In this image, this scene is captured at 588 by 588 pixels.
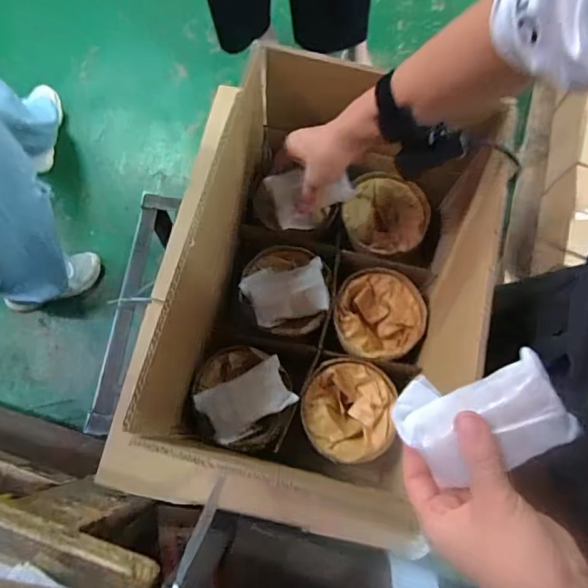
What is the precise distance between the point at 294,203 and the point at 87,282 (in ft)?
2.807

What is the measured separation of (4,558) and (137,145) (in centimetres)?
120.0

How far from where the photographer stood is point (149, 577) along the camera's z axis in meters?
0.426

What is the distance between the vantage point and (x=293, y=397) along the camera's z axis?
53.7 cm

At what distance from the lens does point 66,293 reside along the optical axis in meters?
1.249

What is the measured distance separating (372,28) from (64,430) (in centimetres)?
144.5

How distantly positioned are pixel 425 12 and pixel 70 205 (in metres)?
1.252

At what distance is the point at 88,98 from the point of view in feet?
4.807

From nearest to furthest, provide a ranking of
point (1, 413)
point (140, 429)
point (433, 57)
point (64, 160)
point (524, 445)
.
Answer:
point (524, 445)
point (433, 57)
point (140, 429)
point (1, 413)
point (64, 160)

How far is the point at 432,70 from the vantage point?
1.256 feet

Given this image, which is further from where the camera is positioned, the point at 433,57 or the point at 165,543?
the point at 165,543

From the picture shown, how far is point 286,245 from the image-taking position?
61.0 centimetres

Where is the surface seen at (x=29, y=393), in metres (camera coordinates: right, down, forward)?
(-0.671, 0.252, 1.190)

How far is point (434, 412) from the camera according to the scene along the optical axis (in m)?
0.327

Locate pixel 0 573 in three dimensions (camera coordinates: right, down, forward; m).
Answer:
(-0.255, 0.244, 0.410)

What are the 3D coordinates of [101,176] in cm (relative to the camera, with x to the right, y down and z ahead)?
(-53.7, -32.8, 131.2)

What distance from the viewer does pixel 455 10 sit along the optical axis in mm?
1538

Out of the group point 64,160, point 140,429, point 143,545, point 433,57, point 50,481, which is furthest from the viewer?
point 64,160

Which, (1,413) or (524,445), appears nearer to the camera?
(524,445)

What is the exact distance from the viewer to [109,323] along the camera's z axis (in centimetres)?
131.3

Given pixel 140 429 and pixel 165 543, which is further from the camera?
pixel 165 543

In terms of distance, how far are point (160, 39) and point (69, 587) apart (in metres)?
1.542

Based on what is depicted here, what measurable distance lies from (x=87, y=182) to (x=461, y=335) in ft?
3.826
